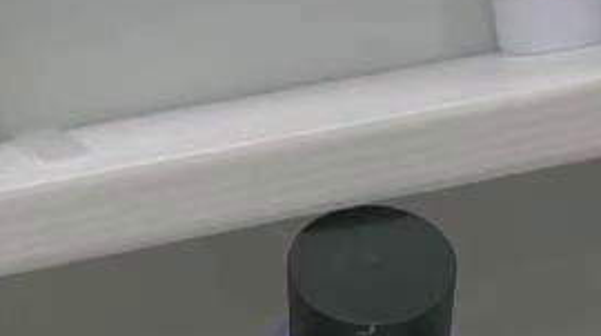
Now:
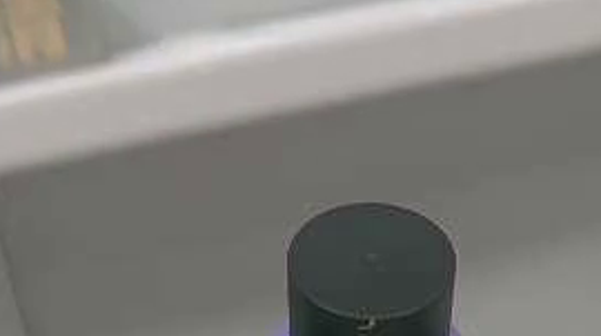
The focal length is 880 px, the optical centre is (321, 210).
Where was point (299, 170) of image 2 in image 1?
[180, 281]
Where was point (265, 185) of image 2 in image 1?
[142, 298]
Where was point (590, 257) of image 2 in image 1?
out of view
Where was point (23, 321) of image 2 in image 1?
out of view
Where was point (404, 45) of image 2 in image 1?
[232, 178]
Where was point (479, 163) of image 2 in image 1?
hidden
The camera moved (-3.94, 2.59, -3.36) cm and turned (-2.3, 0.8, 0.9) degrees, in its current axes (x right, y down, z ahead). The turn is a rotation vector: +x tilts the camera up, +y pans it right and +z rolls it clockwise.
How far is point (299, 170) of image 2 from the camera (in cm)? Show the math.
Same point in image 1: (180, 281)
Lens distortion: small
Corrected for the turn = (180, 281) rotated by (2.3, -0.8, -0.9) degrees = (169, 248)
Disparity in x = 169 - 299 = -130 px
Pixels from centre = 169 - 321 = -152 px
Depth = (focal length * move right - pixels from centre * move ahead) / disparity = (880 * (-3.94) - (-152) * (-3.36)) / (-130) = (-3467.2 - 510.72) / (-130) = -3977.92 / (-130) = 30.6 cm
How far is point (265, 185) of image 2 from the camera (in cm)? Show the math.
Same point in image 1: (142, 298)
Lens distortion: small
Corrected for the turn = (142, 298) rotated by (2.3, -0.8, -0.9) degrees = (131, 266)
Disparity in x = 131 - 265 = -134 px
Pixels from centre = 131 - 321 = -190 px
Depth = (focal length * move right - pixels from centre * move ahead) / disparity = (880 * (-3.94) - (-190) * (-3.36)) / (-134) = (-3467.2 - 638.4) / (-134) = -4105.6 / (-134) = 30.6 cm
